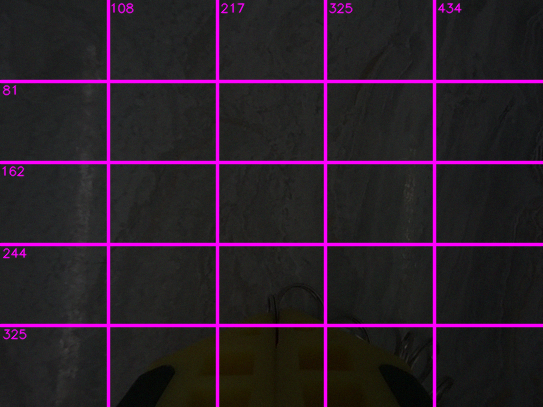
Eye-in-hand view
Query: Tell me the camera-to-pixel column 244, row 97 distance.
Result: About 5 in
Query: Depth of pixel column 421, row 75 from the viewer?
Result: About 5 in
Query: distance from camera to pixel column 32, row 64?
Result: About 4 in
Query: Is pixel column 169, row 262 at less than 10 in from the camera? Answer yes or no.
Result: Yes
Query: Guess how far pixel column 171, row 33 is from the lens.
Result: About 4 in
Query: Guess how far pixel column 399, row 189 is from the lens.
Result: About 5 in
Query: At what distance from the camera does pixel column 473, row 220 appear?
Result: About 5 in
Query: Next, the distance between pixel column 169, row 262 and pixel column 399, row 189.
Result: About 3 in
